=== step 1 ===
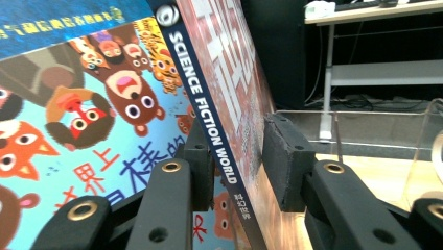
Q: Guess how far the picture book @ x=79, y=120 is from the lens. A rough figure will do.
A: Around 0.15 metres.
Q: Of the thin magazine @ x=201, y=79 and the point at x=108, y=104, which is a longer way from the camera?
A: It's the point at x=108, y=104.
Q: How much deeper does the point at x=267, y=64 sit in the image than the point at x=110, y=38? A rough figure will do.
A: Approximately 1.49 metres.
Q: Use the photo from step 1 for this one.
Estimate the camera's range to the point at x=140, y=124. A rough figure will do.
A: Somewhere near 0.18 metres.
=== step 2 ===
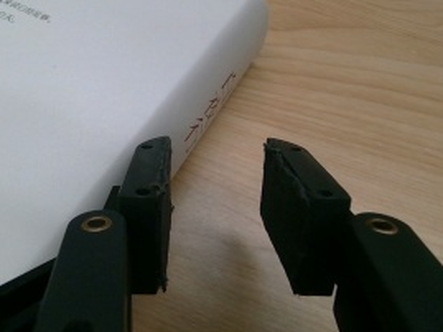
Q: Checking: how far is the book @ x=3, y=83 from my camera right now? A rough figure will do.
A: 0.10 metres.
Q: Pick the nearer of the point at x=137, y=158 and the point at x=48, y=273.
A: The point at x=48, y=273 is nearer.
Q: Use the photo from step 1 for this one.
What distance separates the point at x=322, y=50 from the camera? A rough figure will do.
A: It's about 1.57 metres away.
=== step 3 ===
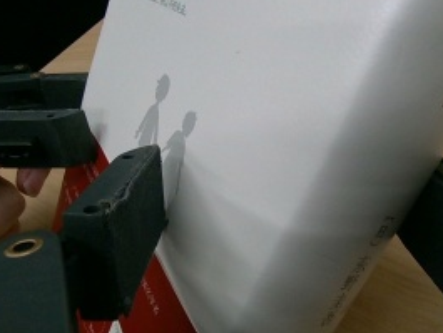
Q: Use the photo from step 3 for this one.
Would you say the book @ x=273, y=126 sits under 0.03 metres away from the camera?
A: no
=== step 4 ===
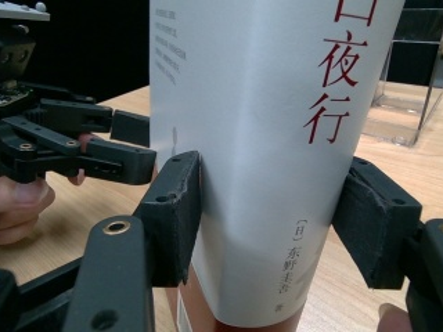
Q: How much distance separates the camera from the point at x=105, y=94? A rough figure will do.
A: Around 1.21 metres.
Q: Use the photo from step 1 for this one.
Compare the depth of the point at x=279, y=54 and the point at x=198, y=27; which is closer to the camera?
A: I'd say the point at x=198, y=27.
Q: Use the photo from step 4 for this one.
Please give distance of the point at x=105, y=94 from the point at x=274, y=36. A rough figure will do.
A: About 1.27 metres, straight-line.
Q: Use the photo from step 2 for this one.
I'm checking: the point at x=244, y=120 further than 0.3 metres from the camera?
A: no
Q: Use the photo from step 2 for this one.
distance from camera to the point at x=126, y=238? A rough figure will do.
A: 0.06 metres from the camera.
